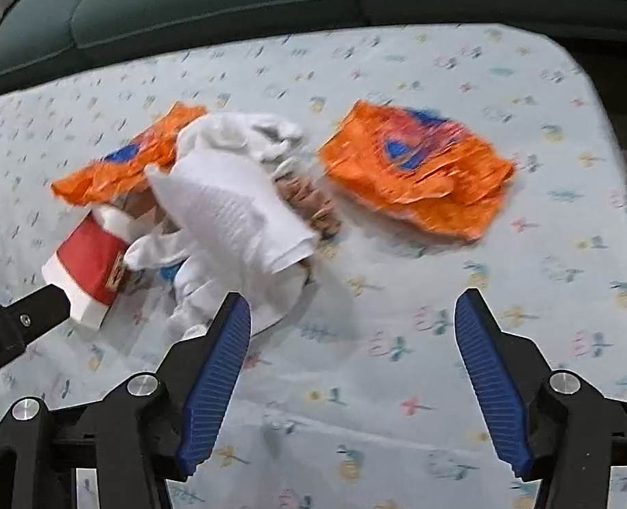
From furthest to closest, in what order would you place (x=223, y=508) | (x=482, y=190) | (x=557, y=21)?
1. (x=557, y=21)
2. (x=482, y=190)
3. (x=223, y=508)

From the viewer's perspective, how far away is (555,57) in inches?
12.32

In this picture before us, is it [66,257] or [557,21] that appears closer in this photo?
[66,257]

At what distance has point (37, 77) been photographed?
0.921 m

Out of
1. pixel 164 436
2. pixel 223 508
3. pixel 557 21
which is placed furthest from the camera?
pixel 557 21

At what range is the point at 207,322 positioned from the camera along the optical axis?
0.869 feet

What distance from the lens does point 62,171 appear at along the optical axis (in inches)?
15.52

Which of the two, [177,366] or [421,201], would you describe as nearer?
[177,366]

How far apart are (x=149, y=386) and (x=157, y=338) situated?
213mm

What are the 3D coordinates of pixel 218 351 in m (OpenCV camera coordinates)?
(-0.023, 0.024, 0.101)

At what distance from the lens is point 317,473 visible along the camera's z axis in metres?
0.217

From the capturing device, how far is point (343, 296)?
0.863 ft

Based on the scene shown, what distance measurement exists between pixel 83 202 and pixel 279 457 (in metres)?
0.223

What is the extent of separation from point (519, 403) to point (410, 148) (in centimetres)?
24.3

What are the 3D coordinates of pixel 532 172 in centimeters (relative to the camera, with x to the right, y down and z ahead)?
(15.4, -5.4, 26.7)

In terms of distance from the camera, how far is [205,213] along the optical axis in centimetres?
22.9

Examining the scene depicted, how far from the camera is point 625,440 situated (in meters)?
0.062

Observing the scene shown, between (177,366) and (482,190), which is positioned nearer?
(177,366)

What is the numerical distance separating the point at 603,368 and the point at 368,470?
145mm

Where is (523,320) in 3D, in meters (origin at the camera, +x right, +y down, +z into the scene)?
(0.121, 0.042, 0.227)

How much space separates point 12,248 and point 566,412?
464 mm

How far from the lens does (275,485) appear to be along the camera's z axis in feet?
0.717

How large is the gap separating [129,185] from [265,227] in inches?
5.28
